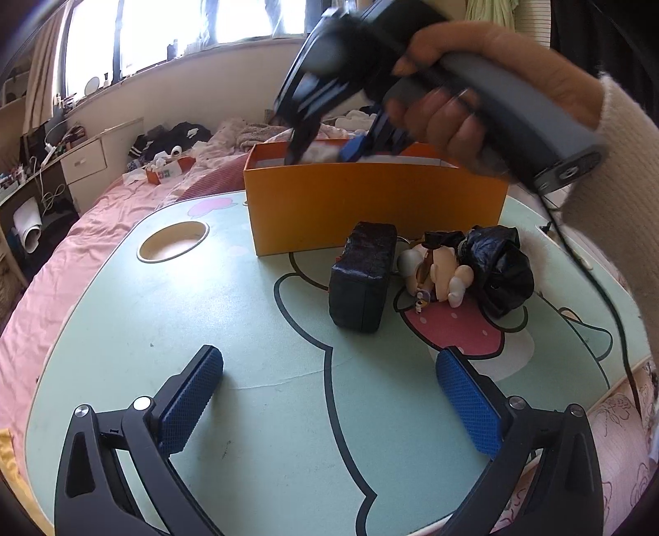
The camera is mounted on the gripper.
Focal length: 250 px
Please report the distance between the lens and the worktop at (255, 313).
13.8 centimetres
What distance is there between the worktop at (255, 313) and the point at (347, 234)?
8.9 centimetres
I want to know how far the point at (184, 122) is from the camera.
97.9 centimetres
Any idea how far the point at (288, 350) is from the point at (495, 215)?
22.3 centimetres
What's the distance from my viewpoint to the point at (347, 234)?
18.6 centimetres
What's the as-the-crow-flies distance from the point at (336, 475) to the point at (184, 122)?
146.4 centimetres
